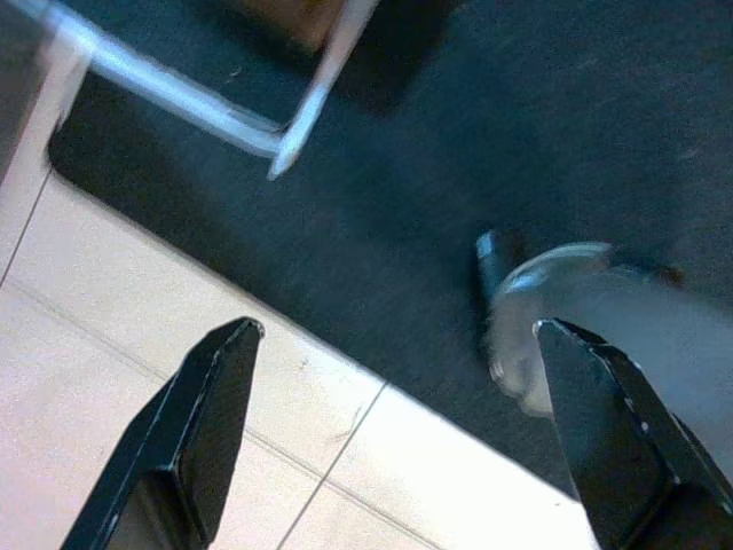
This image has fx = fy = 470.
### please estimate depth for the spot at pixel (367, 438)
approx. 67.8 centimeters

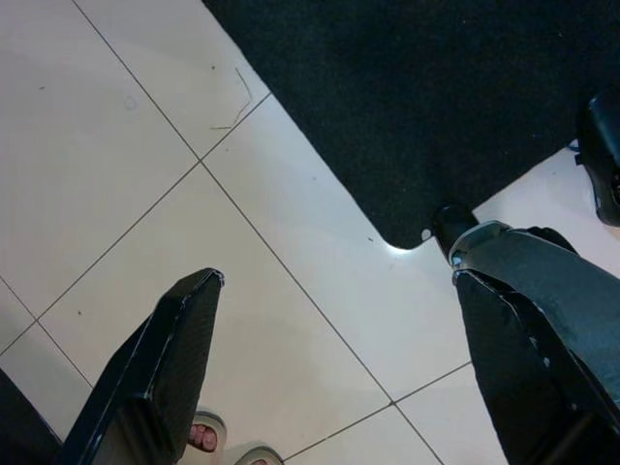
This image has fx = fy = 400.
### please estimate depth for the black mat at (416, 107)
approx. 60.0 centimeters

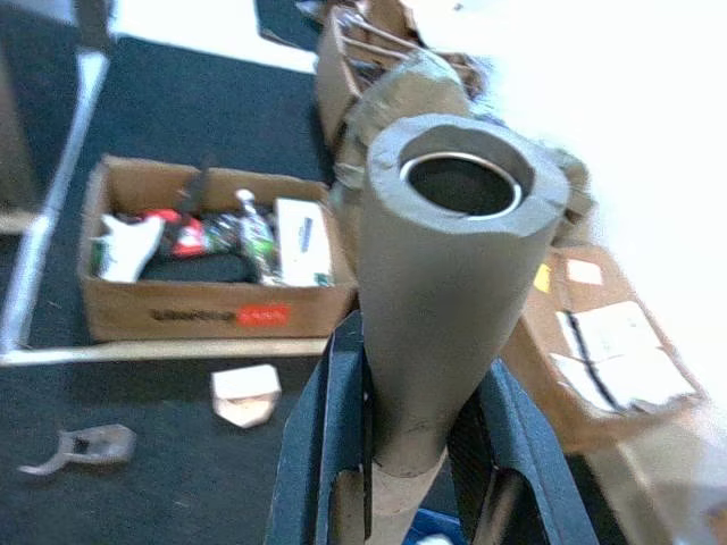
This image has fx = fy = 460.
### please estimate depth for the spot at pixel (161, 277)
approx. 83.9 centimeters

